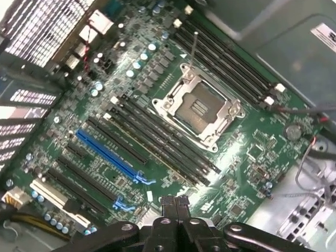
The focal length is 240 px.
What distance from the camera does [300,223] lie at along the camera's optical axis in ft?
1.05

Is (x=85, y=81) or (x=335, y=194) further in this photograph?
(x=335, y=194)

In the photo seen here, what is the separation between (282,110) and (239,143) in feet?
0.21

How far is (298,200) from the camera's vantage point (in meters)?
0.32

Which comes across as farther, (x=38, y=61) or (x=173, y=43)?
(x=173, y=43)

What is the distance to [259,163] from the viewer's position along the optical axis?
310mm

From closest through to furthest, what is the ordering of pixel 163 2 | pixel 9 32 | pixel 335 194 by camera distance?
pixel 9 32 < pixel 163 2 < pixel 335 194

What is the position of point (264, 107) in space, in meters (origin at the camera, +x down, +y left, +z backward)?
(-0.022, -0.115, -0.288)

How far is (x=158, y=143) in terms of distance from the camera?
29.4cm

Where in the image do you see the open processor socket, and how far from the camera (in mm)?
(199, 107), 300 mm

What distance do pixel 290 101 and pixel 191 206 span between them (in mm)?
185

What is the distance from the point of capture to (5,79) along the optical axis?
0.587 feet

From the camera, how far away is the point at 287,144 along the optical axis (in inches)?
12.27

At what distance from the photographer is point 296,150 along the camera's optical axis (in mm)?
313

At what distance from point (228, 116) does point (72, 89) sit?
19.7 cm

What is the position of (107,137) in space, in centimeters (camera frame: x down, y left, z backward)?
(1.5, 7.4, -28.6)

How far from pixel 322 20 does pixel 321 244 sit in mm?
206

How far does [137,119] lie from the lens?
0.29 meters
